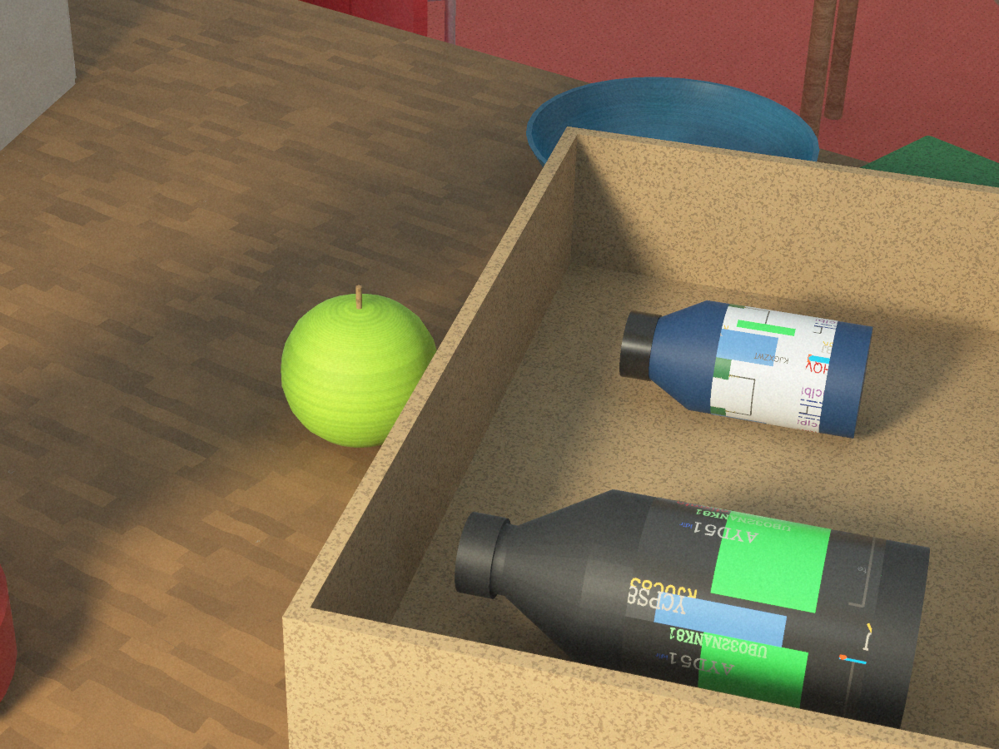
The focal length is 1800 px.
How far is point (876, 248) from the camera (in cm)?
85.7
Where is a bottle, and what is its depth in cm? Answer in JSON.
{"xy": [713, 599], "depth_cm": 60.8}
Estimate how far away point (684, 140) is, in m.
1.020
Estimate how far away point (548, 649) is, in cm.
66.4
